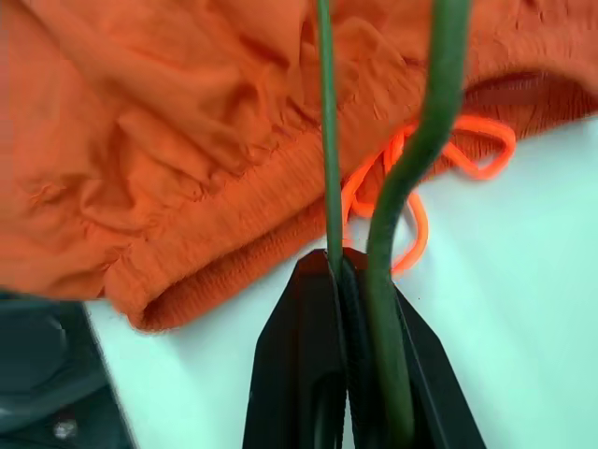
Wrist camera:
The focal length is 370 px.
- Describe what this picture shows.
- An orange garment with an elastic waistband and a bright drawstring lies on a pale surface, with a black and green gripper reaching in from the bottom and a dark object in the lower left corner.
- How far away does pixel 90,156 sit from the point where this was shot? Use m.
- 0.127 m
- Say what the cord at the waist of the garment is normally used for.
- It is used to tighten the waist so the garment stays up.
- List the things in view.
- Orange garment with drawstring, black gripper jaws, green strips, pale surface, dark object in the corner
- At what distance from the camera does pixel 110,226 appear? Use m.
- 0.122 m
- how far away is the gathered waistband at 234,225 from the camera in this shot
Use m.
- 0.124 m
